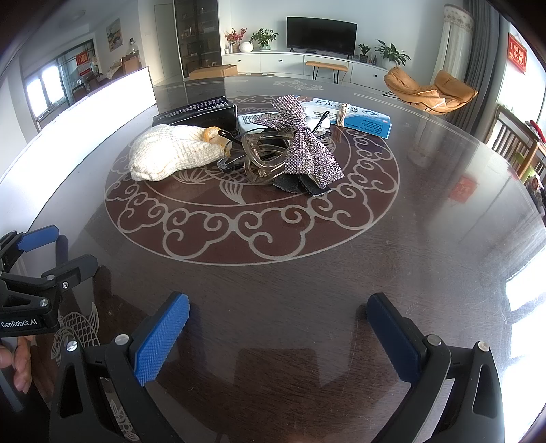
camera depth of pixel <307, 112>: 245 millimeters
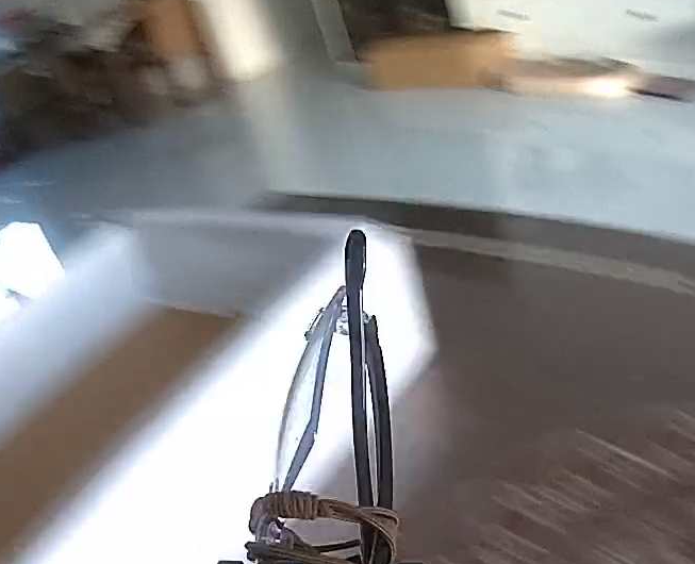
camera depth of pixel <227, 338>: 572 millimeters
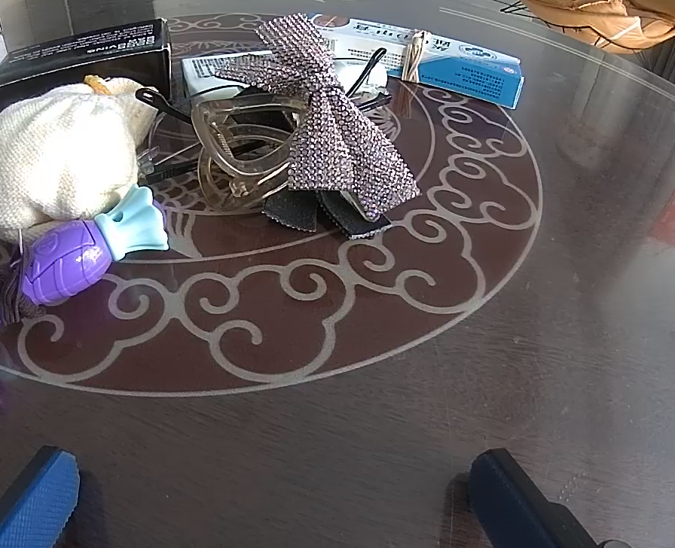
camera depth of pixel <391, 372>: 131 millimeters
